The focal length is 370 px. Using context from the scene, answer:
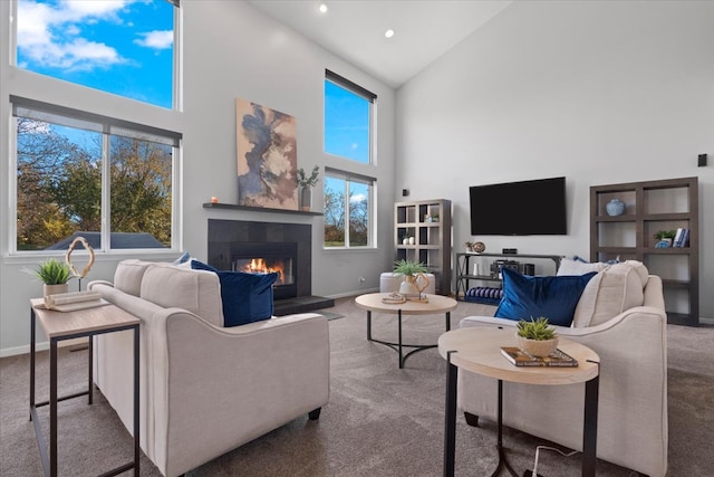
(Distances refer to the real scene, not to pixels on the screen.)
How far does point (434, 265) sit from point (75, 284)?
17.1ft

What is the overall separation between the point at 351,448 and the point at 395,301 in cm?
157

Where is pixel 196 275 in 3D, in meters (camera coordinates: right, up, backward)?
(-0.71, -0.16, -1.62)

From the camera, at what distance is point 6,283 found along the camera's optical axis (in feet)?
10.3

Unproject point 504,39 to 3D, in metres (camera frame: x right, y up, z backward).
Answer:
(2.44, 3.28, -6.05)

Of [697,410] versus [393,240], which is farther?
[393,240]

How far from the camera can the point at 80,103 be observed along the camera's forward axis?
3.53 meters

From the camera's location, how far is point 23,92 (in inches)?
126

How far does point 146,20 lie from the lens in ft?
13.4

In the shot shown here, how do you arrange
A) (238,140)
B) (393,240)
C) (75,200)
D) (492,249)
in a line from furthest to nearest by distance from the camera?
(393,240) → (492,249) → (238,140) → (75,200)

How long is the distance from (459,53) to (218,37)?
4173 millimetres

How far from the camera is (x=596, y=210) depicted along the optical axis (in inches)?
198

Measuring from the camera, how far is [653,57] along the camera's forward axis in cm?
480

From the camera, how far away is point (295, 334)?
188 cm

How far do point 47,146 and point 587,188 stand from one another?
645 centimetres

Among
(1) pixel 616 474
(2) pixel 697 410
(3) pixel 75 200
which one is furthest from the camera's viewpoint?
(3) pixel 75 200

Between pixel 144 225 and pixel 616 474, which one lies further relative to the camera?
pixel 144 225

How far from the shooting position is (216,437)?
1.56 metres

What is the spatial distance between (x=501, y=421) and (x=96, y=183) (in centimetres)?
414

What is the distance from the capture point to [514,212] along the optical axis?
19.1 ft

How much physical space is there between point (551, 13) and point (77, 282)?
280 inches

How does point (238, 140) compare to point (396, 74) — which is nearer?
point (238, 140)

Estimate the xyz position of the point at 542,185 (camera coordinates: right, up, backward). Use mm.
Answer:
(2821, 796, -5562)
